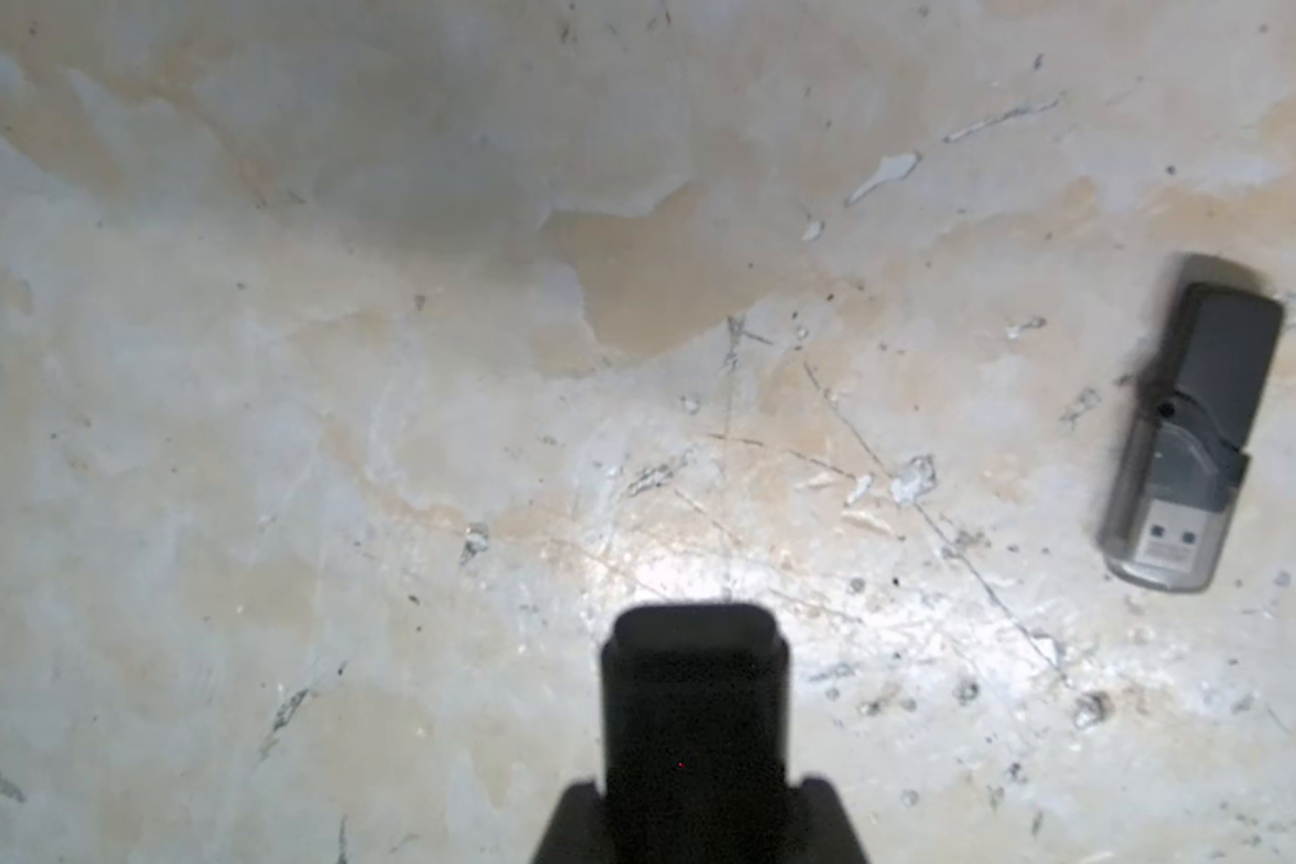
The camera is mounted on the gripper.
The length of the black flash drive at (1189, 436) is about 53 millimeters.
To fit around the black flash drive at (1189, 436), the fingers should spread 19 millimeters.
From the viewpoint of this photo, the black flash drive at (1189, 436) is 166 millimeters away.
